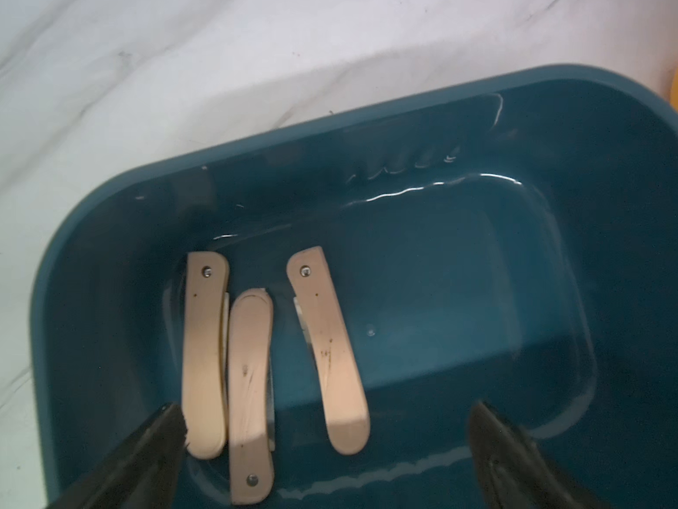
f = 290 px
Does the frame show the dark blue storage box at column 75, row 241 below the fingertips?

no

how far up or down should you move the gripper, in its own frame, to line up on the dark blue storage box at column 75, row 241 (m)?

up 0.043 m

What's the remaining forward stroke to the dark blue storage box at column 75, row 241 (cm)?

~3.4 cm

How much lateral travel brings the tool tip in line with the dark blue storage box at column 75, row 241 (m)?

left 0.088 m

